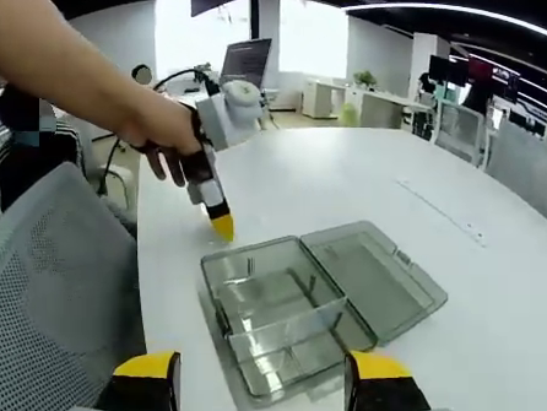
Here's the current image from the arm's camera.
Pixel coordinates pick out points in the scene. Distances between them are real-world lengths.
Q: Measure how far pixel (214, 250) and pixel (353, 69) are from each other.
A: approx. 18.1 ft
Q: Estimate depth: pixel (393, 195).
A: approx. 1.7 ft
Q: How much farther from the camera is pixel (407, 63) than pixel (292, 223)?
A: approx. 14.6 ft
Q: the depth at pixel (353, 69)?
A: approx. 15.3 ft
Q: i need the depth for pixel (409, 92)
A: approx. 17.2 ft
